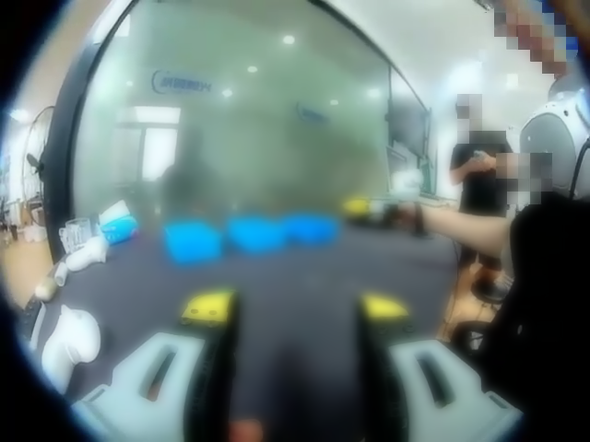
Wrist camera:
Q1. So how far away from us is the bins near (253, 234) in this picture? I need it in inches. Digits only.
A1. 18.3

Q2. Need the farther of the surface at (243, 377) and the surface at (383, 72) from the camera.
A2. surface at (383, 72)

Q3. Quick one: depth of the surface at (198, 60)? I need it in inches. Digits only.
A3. 19.2

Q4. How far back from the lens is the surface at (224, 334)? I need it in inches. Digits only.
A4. 2.4

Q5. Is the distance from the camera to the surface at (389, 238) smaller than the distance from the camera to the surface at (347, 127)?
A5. yep

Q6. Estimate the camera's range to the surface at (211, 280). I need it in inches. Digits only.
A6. 12.1

